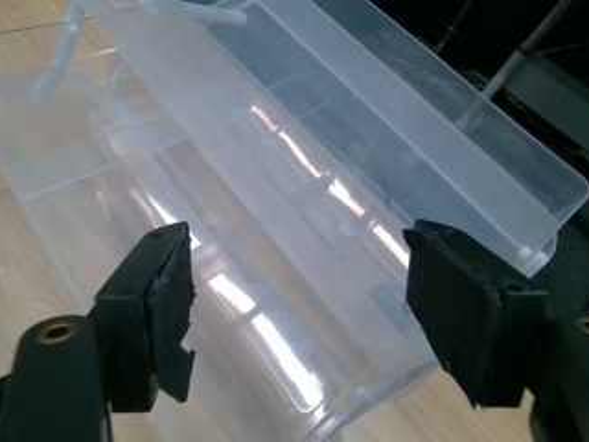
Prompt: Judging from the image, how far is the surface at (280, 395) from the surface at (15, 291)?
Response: Around 8.4 inches

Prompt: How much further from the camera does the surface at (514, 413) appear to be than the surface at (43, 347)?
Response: Around 11.5 inches

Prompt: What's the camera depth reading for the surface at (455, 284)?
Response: Around 3.2 inches

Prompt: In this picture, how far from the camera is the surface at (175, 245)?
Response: Around 3.4 inches

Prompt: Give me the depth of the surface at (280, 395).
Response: Around 11.8 inches

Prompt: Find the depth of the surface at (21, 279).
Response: Around 11.4 inches

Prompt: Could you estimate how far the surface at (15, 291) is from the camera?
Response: Around 11.2 inches

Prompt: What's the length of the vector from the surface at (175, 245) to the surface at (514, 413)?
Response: Around 14.8 inches

